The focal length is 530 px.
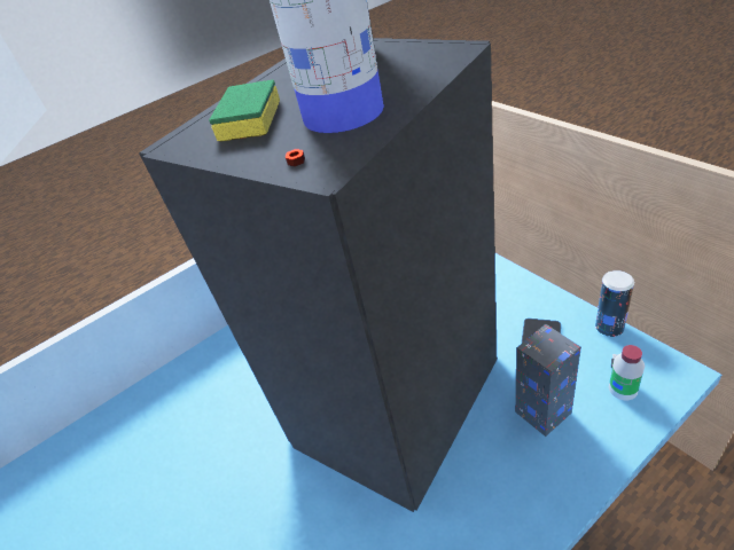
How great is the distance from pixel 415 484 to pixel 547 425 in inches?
9.77

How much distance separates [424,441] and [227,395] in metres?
0.478

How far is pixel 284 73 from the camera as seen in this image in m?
0.686

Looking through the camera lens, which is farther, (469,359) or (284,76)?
(469,359)

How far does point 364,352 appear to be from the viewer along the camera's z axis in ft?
1.930

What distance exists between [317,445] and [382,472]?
13.7cm

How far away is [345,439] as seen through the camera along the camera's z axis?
79.6 cm

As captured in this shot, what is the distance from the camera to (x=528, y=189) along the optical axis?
1.512 m

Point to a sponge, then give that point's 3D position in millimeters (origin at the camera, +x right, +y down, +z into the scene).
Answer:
[246,111], at (-126, -170, 547)

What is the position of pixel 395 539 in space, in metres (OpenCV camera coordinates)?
(0.044, 0.412, 0.820)

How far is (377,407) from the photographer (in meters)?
0.662

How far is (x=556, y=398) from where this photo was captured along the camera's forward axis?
845 mm

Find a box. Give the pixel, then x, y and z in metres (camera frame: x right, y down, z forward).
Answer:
[546,378], at (0.274, 0.158, 0.801)

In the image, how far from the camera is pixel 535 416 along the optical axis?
2.929ft

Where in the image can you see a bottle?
(626, 374)

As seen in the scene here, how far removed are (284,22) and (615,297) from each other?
762mm

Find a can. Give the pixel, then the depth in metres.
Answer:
(614, 303), 0.966 metres

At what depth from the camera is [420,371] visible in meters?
0.710

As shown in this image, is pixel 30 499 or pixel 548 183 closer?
pixel 30 499

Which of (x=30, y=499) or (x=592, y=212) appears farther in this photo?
(x=592, y=212)

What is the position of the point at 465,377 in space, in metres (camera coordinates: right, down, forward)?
(0.166, 0.173, 0.887)
